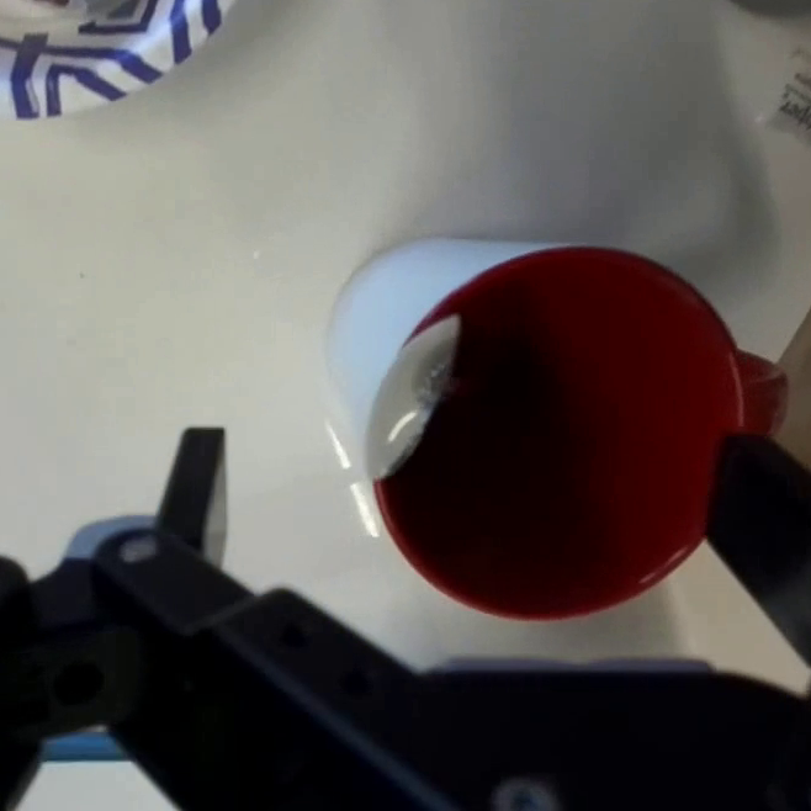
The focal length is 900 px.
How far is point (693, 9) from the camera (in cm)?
30.2
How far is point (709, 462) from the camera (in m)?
0.22
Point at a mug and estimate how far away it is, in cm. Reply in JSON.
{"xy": [542, 498], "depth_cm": 26.4}
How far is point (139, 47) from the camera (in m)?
0.24
